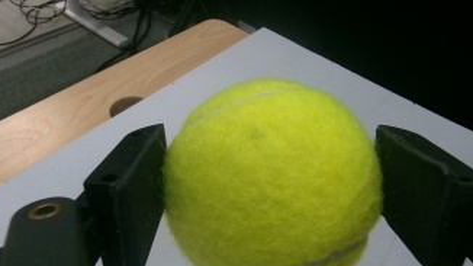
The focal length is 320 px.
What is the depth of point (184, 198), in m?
0.096
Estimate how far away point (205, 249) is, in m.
0.094
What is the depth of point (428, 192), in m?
0.084
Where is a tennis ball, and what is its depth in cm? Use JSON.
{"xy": [273, 179], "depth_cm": 8.5}
